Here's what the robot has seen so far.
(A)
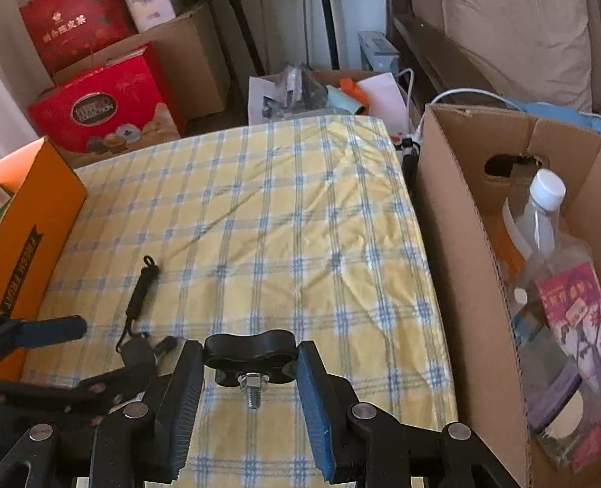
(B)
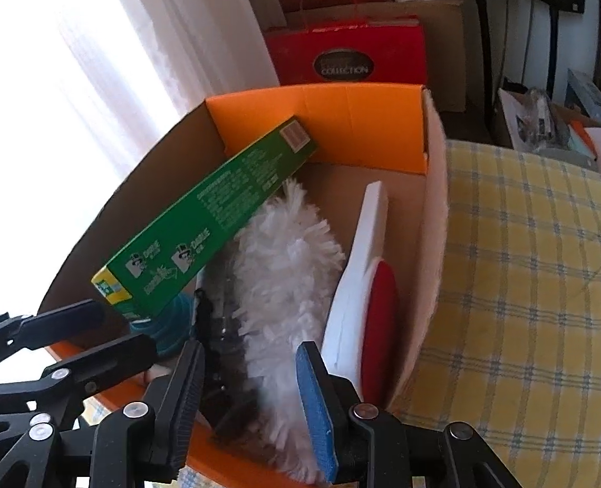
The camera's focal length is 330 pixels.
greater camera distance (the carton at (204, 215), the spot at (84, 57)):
spot at (84, 57)
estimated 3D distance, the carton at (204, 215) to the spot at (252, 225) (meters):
0.03
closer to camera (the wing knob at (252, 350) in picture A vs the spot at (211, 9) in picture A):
wing knob at (252, 350) in picture A
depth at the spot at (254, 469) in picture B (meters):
0.13
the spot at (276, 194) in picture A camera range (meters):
0.29
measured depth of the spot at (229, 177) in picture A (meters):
0.31
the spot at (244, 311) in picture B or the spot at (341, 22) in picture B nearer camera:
spot at (244, 311) in picture B
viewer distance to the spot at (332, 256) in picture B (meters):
0.20
